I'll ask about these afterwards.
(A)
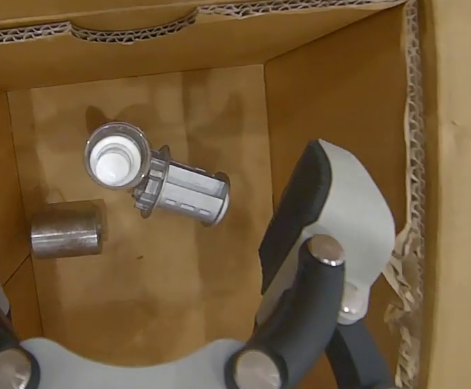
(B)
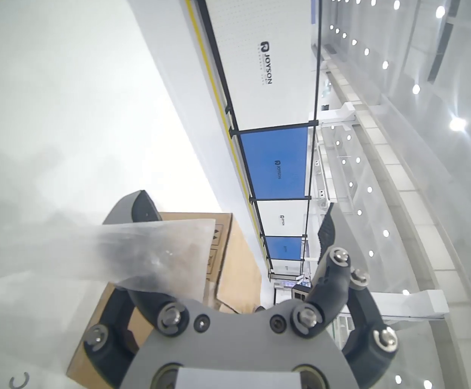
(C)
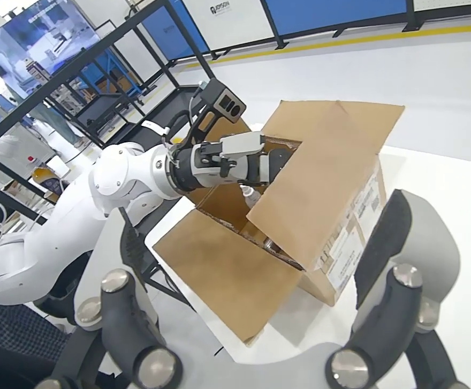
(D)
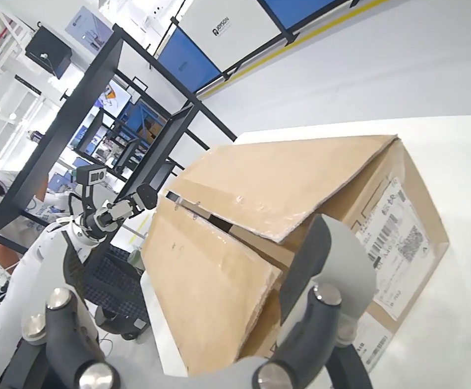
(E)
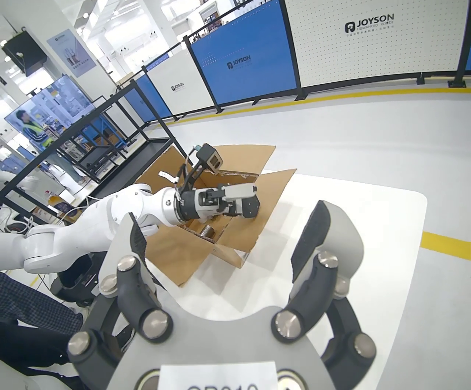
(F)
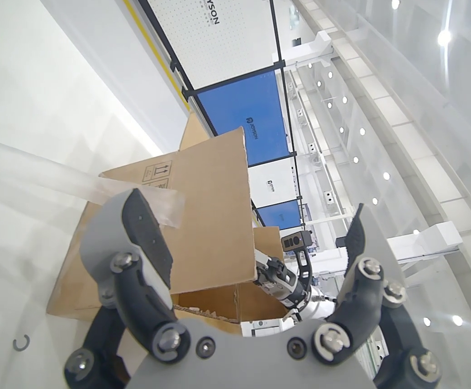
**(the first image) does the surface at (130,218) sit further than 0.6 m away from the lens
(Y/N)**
N

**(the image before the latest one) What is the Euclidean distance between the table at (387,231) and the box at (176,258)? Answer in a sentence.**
From the table at (387,231) to the box at (176,258) it is 0.514 m.

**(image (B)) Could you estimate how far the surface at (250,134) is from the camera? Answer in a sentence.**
The surface at (250,134) is at a depth of 2.498 m.

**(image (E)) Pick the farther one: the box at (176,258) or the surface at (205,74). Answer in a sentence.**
Of the box at (176,258) and the surface at (205,74), the one sitting further away is the surface at (205,74).

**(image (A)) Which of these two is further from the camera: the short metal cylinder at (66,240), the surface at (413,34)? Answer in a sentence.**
Of the short metal cylinder at (66,240) and the surface at (413,34), the one farther from the camera is the short metal cylinder at (66,240).

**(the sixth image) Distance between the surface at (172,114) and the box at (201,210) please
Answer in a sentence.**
The surface at (172,114) and the box at (201,210) sit about 2.074 m from each other.

